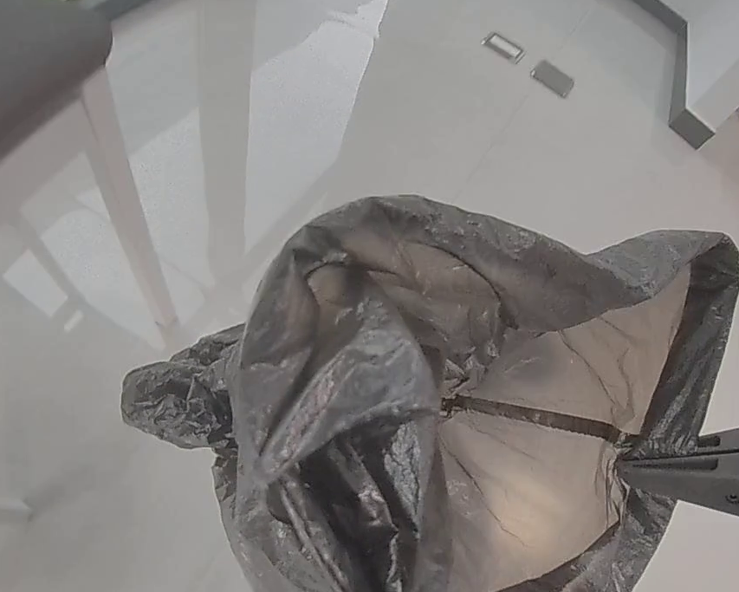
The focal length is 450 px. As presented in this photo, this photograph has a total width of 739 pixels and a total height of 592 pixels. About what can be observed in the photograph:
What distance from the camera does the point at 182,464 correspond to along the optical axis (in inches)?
20.72

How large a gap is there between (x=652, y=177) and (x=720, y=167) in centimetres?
51.2

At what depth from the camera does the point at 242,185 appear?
29.59 inches

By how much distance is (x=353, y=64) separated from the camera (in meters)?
0.987

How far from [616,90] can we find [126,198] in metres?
1.514

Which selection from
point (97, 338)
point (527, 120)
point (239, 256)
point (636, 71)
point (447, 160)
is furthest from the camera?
point (636, 71)

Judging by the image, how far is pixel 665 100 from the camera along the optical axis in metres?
1.427

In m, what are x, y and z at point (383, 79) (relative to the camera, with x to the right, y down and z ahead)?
(0.029, -0.495, 0.986)

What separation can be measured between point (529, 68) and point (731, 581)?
1373 mm

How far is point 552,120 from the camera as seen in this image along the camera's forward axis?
3.595ft

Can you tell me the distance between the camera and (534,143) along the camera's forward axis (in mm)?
1023

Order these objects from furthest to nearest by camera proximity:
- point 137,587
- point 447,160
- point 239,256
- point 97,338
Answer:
point 447,160, point 239,256, point 97,338, point 137,587

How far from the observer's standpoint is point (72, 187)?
2.203 feet

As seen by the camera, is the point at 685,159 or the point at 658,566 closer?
the point at 658,566

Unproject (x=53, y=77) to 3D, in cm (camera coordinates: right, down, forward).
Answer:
(-18.9, -13.7, 22.7)

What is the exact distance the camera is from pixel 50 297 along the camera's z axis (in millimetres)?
579

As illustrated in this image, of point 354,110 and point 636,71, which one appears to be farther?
point 636,71

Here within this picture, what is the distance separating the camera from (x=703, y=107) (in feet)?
3.984

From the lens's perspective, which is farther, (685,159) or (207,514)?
(685,159)

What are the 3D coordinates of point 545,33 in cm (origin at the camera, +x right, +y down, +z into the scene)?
(58.0, -90.1, 136.1)

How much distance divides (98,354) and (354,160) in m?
0.551

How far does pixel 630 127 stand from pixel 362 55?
0.829m

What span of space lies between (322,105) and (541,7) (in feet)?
3.809
